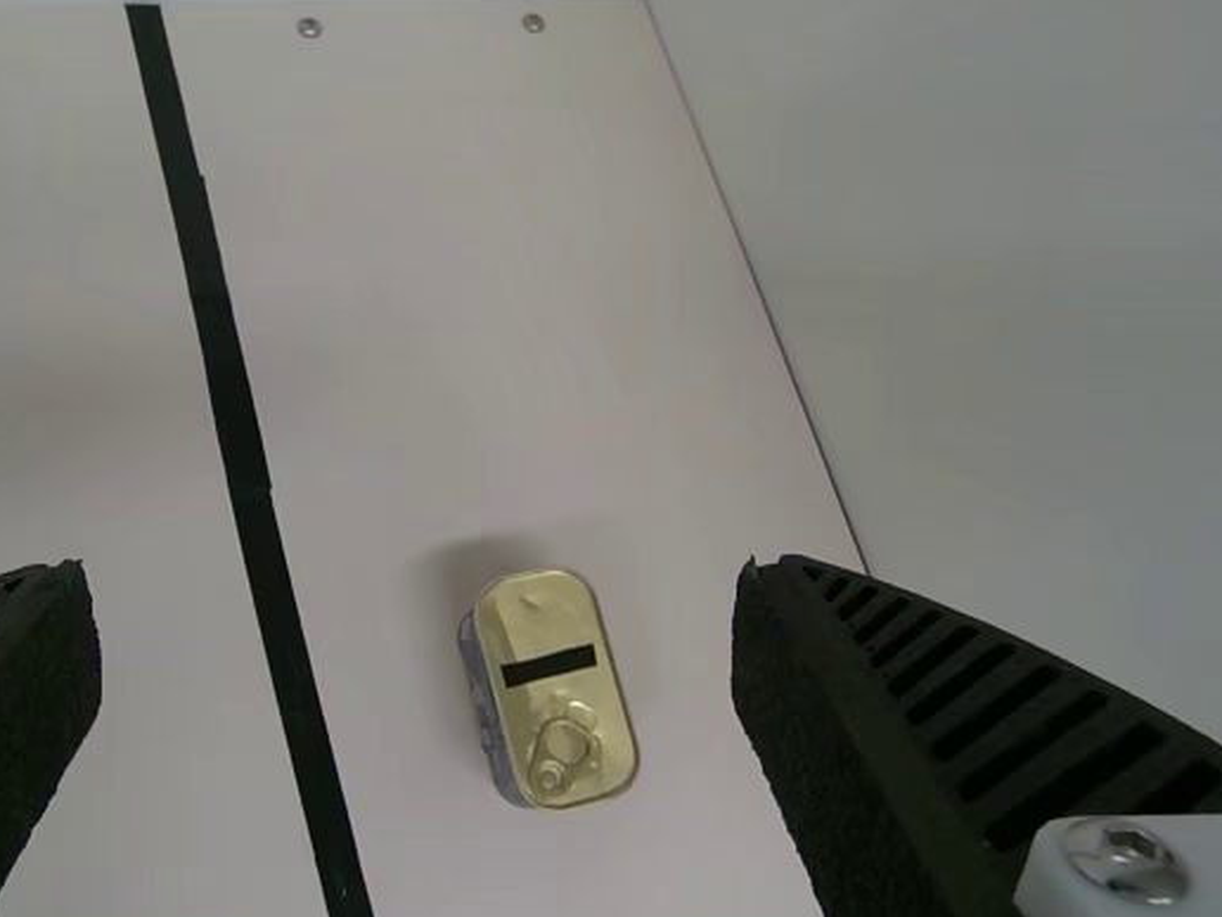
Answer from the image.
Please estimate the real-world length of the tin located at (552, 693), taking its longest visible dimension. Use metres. Approximately 0.100 metres.
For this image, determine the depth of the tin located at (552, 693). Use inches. About 15.6 inches.
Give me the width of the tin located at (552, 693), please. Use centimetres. My estimate is 6.3 centimetres.
